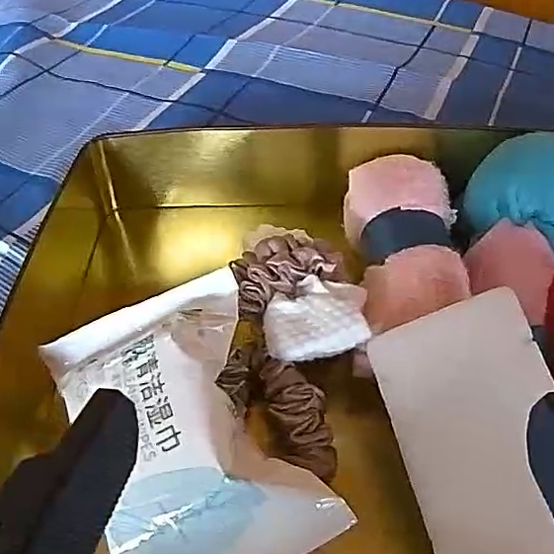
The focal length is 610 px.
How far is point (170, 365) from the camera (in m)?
0.196
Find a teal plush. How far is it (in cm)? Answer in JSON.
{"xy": [544, 195], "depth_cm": 26.1}
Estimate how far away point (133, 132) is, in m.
0.299
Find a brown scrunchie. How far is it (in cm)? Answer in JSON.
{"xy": [301, 418], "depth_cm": 21.4}
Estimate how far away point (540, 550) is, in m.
0.163
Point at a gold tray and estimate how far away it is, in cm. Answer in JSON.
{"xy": [159, 175], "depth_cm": 31.4}
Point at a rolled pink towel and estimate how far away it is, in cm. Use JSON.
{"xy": [401, 234], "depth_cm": 26.8}
